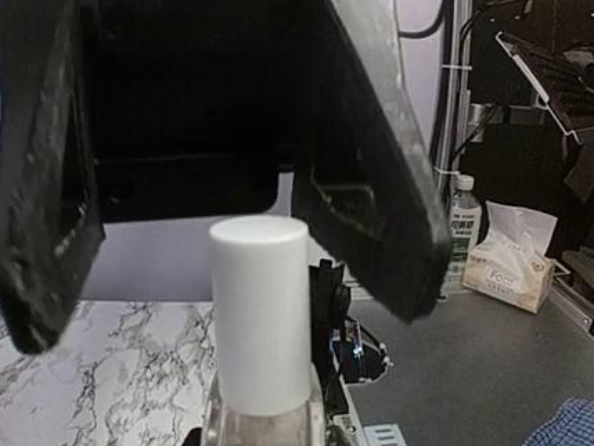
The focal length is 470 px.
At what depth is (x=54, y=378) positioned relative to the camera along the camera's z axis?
48.4 centimetres

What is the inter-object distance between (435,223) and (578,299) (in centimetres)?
82.1

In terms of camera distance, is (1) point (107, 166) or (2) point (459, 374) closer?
(1) point (107, 166)

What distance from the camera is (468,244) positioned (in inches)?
29.89

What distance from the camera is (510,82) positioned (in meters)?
0.668

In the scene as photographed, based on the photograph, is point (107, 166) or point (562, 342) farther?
point (562, 342)

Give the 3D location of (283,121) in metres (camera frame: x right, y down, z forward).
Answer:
(-0.004, -0.029, 0.132)

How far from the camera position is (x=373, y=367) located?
0.560 metres

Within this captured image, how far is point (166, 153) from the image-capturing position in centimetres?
12.8

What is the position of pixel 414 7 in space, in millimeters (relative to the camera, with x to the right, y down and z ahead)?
(181, -320, 637)

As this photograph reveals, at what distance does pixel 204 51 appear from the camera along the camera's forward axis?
0.114 metres

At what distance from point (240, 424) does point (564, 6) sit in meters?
2.980

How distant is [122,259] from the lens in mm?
693

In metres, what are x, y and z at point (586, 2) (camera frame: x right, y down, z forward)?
(1.780, -1.298, 2.247)

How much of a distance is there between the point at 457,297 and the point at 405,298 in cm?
70.8

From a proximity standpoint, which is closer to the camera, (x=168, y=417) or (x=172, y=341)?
(x=168, y=417)

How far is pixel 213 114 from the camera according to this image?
12.6cm

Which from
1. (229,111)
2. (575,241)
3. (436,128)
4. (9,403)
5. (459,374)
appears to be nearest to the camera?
(229,111)

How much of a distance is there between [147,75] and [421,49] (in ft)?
2.090

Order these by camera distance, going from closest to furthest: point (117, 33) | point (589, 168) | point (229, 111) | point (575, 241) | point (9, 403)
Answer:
point (117, 33)
point (229, 111)
point (9, 403)
point (589, 168)
point (575, 241)

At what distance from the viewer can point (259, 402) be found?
7.3 cm

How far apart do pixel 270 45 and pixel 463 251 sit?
0.710 metres

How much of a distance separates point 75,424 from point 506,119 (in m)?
0.750
